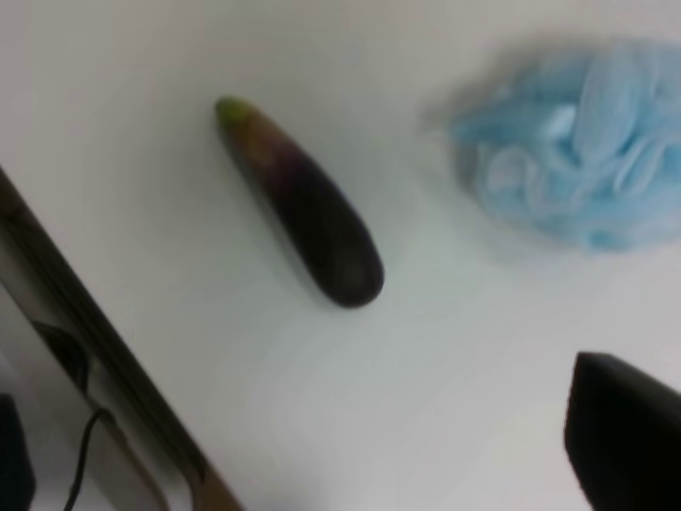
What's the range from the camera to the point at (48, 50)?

40.8 cm.

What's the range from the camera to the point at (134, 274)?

38.9 cm.

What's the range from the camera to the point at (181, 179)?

40.3 cm.

